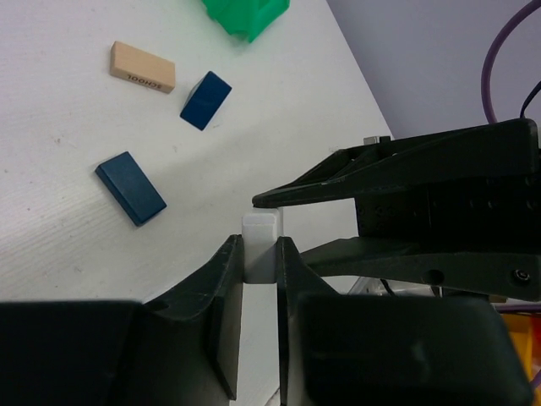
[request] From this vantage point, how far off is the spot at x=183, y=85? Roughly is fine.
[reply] Looks like 37cm.
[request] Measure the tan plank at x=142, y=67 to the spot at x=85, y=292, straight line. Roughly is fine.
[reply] Estimated: 22cm.
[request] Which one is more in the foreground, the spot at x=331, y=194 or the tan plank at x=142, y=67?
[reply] The spot at x=331, y=194.
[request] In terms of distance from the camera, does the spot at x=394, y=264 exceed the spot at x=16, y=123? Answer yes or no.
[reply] No
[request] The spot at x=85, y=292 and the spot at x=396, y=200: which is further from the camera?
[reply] The spot at x=85, y=292, by depth.
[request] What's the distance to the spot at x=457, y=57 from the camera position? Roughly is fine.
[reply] Looks like 60cm.
